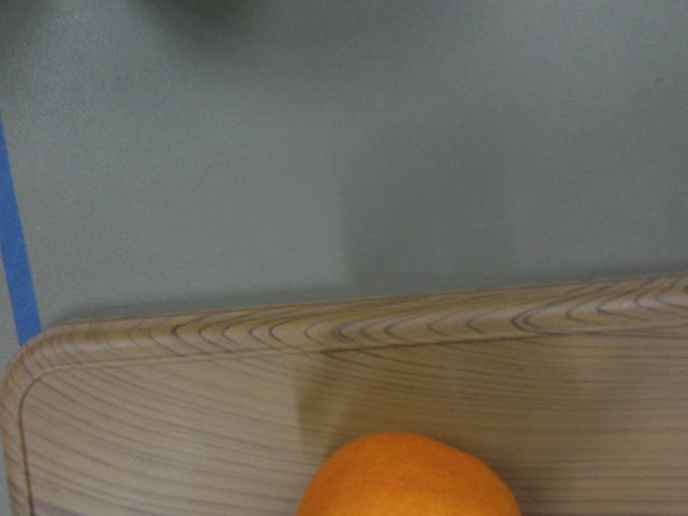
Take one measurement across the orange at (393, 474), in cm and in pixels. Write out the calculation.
Physical size ~ 5.3 cm
Edge pixels: (315, 474), (495, 474)
Size in pixels = 495 - 315 = 180 px
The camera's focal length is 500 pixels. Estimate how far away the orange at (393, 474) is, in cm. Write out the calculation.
Distance from the camera = focal length * physical size / size in pixels = 500 * 5.3 / 180 = 14.7 cm
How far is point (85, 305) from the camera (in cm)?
18.4
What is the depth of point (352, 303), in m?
0.174
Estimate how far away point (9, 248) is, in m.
0.184
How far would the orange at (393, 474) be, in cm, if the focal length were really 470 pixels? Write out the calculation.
Distance from the camera = focal length * physical size / size in pixels = 470 * 5.3 / 180 = 13.8 cm
